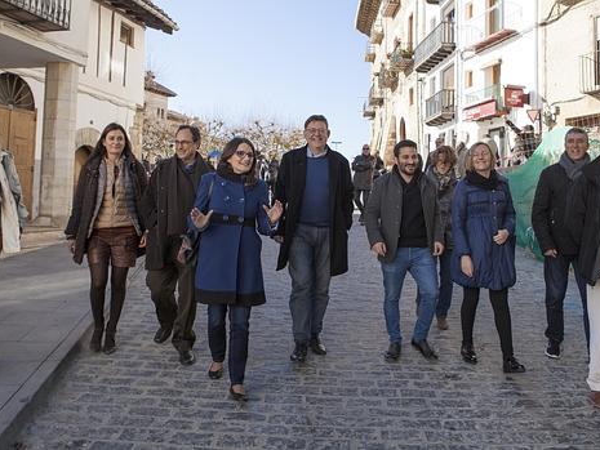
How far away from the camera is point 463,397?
411cm

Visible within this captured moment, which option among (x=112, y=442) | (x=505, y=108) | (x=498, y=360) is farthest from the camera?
(x=505, y=108)

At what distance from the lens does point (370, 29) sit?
50965 mm

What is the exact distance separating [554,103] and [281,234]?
804 inches

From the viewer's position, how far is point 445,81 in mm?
31436

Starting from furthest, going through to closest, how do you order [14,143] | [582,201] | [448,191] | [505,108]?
[505,108], [14,143], [448,191], [582,201]

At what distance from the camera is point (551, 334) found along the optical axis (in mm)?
5102

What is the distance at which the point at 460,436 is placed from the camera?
3455 millimetres

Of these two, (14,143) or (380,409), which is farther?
(14,143)

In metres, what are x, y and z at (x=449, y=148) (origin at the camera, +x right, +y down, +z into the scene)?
(1.61, -0.82, 6.28)

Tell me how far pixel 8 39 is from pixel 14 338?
8629 millimetres

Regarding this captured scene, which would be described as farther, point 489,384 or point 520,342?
point 520,342

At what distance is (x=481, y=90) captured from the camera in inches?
1064

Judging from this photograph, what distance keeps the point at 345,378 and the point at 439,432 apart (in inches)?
45.2

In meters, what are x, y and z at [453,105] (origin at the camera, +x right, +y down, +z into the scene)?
(7.78, -6.07, 29.62)

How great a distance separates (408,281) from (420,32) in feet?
97.3

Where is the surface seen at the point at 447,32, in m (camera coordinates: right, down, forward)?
(7.46, -9.74, 29.66)

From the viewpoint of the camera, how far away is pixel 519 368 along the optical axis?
4.64 meters

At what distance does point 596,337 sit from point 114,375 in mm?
3518

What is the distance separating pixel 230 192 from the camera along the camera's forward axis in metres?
4.10

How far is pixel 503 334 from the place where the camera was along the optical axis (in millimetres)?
4690

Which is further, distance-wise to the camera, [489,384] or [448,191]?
[448,191]

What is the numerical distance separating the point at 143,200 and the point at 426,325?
2.68 m
